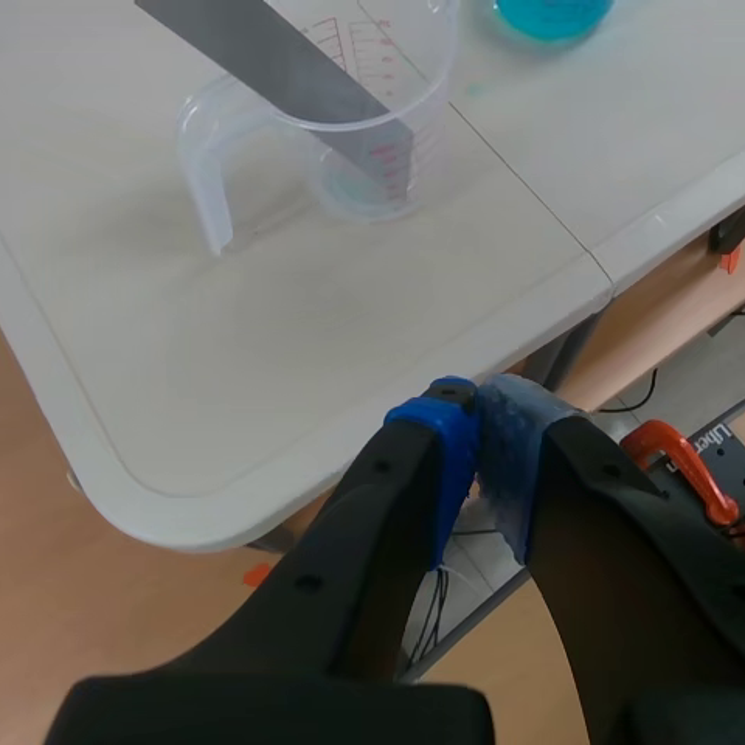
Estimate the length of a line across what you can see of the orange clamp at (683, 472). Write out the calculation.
True size ≈ 10.6 cm
Opposite edges: (638, 427), (733, 522)
Apparent size = √((733 − 638)² + (522 − 427)²) = 134 px
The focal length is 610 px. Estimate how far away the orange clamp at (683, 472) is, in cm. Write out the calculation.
Distance from the camera = focal length × true size ÷ apparent size = 610 × 10.6 ÷ 134 = 48.3 cm
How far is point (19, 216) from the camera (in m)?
0.336
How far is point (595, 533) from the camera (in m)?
0.086
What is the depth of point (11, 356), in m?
0.556
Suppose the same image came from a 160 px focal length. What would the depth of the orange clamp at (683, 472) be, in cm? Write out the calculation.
Distance from the camera = focal length × true size ÷ apparent size = 160 × 10.6 ÷ 134 = 12.7 cm
